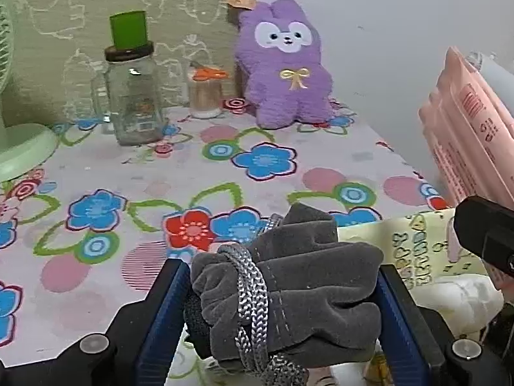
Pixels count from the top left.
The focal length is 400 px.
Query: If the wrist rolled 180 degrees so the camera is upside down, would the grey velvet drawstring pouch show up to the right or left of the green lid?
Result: left
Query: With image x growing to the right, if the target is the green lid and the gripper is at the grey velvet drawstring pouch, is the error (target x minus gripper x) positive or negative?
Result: negative
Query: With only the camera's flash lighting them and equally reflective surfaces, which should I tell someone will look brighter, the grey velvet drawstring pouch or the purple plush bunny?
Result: the grey velvet drawstring pouch
